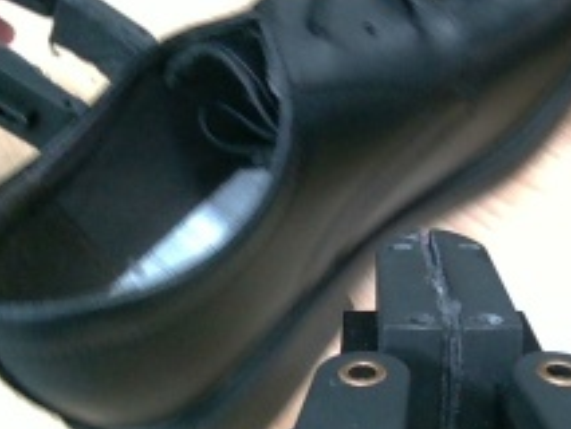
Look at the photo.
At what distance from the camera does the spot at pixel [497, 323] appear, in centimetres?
7.6
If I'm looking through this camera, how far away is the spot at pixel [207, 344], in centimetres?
16.2
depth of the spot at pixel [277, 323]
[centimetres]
18.2
